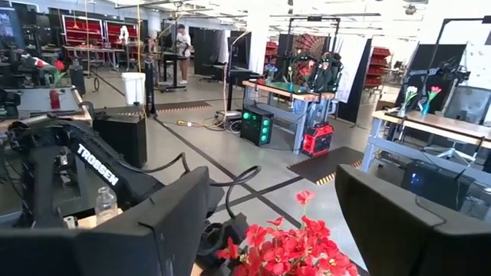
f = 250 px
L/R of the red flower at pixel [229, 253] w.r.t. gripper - left
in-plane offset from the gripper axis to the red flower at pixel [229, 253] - left: 3.4 centimetres / down: 24.7 centimetres
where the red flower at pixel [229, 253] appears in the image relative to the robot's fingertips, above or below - below
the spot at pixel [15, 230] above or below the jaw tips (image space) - below
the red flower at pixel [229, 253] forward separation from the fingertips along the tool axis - 20.0 centimetres
